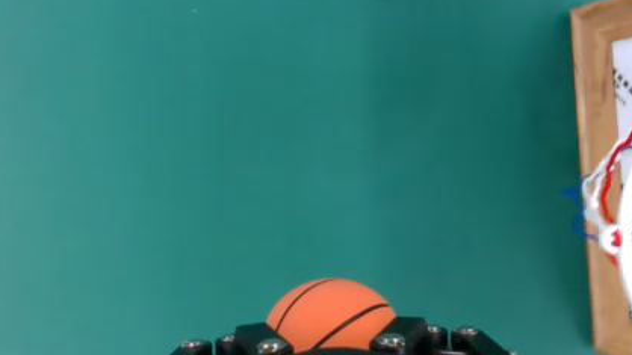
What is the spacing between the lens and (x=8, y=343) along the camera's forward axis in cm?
54.3

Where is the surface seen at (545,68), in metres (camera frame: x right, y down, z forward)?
(0.175, -0.083, 0.514)

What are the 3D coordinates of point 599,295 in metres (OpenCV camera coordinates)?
(0.212, 0.088, 0.509)

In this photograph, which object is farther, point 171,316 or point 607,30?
point 171,316

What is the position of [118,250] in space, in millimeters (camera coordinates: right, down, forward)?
(-152, 56, 535)

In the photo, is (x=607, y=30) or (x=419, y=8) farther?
(x=419, y=8)

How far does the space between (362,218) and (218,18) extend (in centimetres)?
18.8

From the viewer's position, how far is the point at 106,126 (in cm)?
52.9

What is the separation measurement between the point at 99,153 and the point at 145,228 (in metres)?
0.068

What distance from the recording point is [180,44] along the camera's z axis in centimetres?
52.3

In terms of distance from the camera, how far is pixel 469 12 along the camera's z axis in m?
0.513

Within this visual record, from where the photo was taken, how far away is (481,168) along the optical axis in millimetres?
521

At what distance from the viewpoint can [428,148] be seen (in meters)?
0.521

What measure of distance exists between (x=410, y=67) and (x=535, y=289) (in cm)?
19.7

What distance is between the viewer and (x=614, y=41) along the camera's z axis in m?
0.479

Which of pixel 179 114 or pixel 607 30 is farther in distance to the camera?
pixel 179 114

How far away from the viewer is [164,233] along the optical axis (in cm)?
53.3

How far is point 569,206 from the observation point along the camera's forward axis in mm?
520

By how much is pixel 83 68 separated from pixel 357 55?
0.209 metres

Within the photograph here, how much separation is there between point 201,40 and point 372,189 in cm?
17.4

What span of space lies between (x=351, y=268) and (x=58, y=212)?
0.754ft
